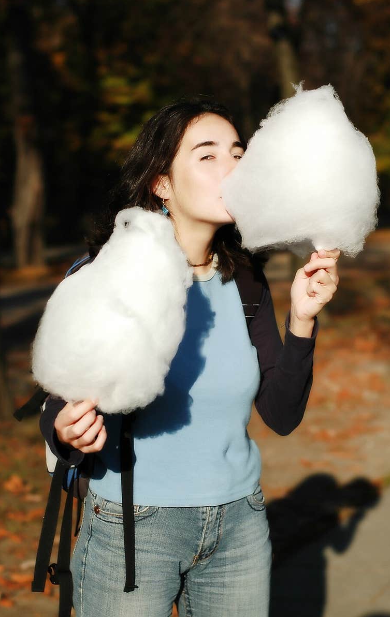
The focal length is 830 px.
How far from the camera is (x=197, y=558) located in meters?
2.13

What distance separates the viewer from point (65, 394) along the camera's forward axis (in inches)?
75.7

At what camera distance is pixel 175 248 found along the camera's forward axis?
2.01 meters

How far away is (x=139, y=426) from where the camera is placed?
2.15 m

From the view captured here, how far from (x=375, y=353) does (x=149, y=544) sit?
25.9 ft

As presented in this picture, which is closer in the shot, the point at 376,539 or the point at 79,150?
the point at 376,539

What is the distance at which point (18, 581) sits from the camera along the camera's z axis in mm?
4283

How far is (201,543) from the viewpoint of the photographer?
6.91ft

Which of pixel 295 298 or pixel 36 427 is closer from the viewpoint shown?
pixel 295 298

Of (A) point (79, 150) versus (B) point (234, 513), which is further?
(A) point (79, 150)

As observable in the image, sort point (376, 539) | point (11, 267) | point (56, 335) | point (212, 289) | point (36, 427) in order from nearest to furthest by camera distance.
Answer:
1. point (56, 335)
2. point (212, 289)
3. point (376, 539)
4. point (36, 427)
5. point (11, 267)

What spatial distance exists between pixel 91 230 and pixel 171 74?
21.3 metres

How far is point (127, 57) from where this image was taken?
2314cm

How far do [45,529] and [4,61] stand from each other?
23.7 meters

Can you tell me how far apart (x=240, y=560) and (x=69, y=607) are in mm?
463

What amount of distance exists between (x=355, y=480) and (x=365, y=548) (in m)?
1.07

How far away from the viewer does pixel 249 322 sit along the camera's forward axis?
2.34 meters

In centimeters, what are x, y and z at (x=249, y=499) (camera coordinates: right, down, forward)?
(15, 51, 221)

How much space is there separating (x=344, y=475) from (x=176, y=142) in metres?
3.94

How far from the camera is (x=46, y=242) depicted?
97.0 feet

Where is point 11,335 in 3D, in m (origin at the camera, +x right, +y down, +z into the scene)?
(-2.64, 0.38, 11.97)

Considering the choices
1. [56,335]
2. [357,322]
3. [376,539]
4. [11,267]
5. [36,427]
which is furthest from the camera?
[11,267]

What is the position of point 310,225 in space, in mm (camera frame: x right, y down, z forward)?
(303, -218, 2186)
